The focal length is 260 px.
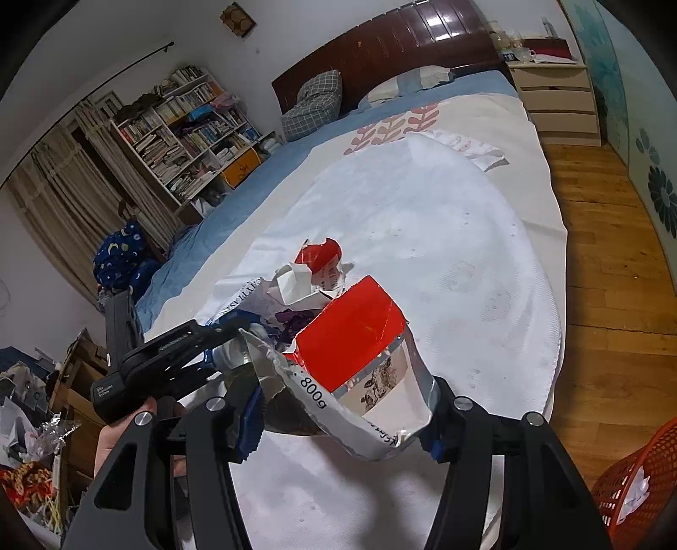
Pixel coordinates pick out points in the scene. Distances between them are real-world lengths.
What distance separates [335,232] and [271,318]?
0.226 m

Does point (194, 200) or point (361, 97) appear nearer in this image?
point (361, 97)

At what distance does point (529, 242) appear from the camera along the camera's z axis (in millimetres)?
187

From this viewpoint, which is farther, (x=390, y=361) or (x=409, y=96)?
(x=409, y=96)

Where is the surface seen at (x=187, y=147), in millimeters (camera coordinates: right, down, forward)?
(-1367, -1291, 1803)

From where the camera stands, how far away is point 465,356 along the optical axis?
0.544 ft

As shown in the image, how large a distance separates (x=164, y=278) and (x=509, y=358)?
52.84 inches

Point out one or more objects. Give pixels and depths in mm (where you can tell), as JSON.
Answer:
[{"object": "dark headboard", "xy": [402, 38]}, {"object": "orange mesh basket", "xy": [635, 482]}, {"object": "sheet", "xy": [423, 220], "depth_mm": 281}, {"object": "nightstand", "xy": [558, 97]}, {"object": "wooden floor", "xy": [600, 296]}, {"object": "bookshelf", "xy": [185, 126], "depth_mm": 1759}]

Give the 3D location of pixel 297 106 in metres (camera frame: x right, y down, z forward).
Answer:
(-0.297, -1.334, 1.526)

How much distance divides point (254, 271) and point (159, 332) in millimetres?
338

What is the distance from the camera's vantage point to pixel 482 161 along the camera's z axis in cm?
28.3

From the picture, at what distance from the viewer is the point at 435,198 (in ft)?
0.959

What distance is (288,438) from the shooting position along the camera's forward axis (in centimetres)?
16.9

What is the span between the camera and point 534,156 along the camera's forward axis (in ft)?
0.954

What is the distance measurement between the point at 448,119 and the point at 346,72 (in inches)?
55.21

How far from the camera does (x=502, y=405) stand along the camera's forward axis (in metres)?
0.135

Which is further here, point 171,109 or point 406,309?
point 171,109

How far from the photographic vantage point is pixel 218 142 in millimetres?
2023
